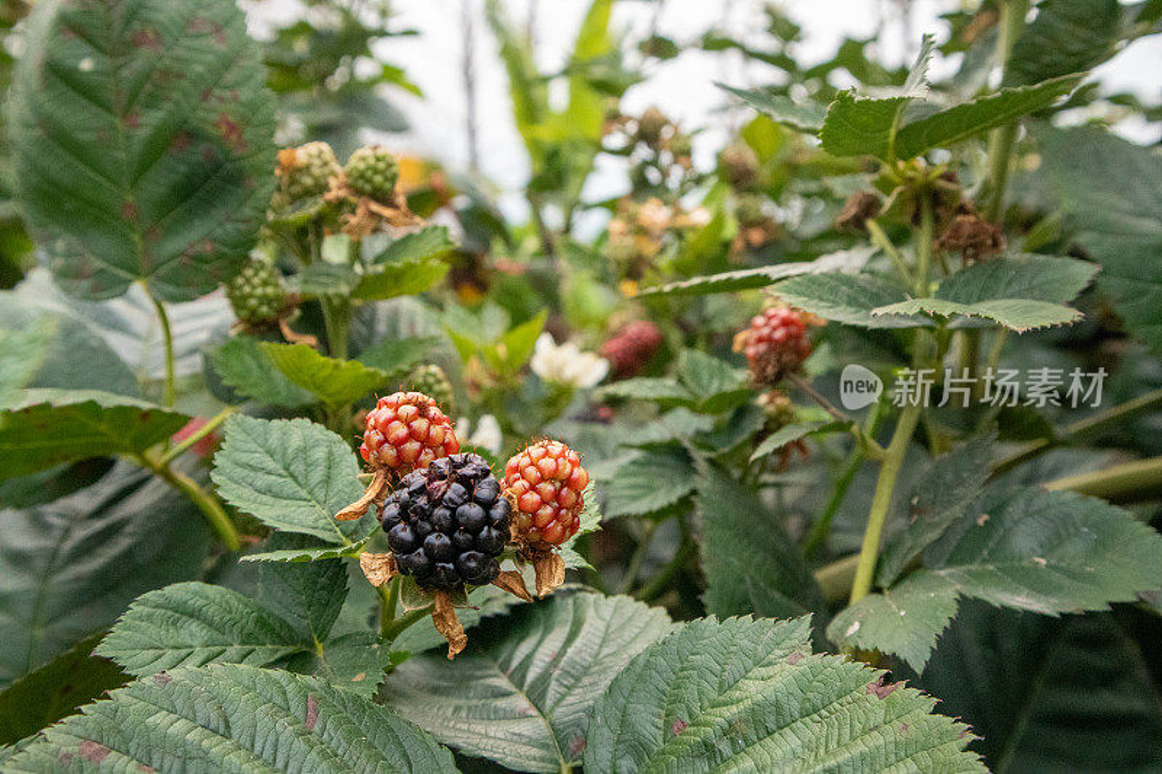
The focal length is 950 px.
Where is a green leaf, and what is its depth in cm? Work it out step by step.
Pixel: (763, 707)
Opposite edges: (603, 696), (966, 728)
Size in the image = sqrt((966 - 603)**2 + (728 - 696)**2) = 364 px
Actual size ~ 6.3 cm
Depth = focal length * actual size / size in the image = 950 * 6.3 / 364 = 16.4 cm
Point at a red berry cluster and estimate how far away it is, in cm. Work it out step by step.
Pixel: (545, 493)
Opposite edges: (543, 546), (548, 440)
Size in the image = sqrt((548 - 543)**2 + (546 - 440)**2) = 106 px
Actual size ~ 1.8 cm
Depth = focal length * actual size / size in the image = 950 * 1.8 / 106 = 16.1 cm
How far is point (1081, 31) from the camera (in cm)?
25.2
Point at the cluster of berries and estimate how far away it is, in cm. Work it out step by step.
Pixel: (776, 343)
Opposite edges: (751, 375), (801, 311)
Size in the image = sqrt((801 - 751)**2 + (375 - 311)**2) = 81 px
Actual size ~ 2.1 cm
Depth = focal length * actual size / size in the image = 950 * 2.1 / 81 = 24.6 cm
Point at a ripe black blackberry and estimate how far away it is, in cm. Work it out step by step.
Pixel: (448, 523)
Opposite edges: (433, 588), (465, 453)
Size in the image = sqrt((465 - 433)**2 + (588 - 453)**2) = 139 px
Actual size ~ 2.2 cm
Depth = focal length * actual size / size in the image = 950 * 2.2 / 139 = 15.0 cm
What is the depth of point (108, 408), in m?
0.210
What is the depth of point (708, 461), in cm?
25.6
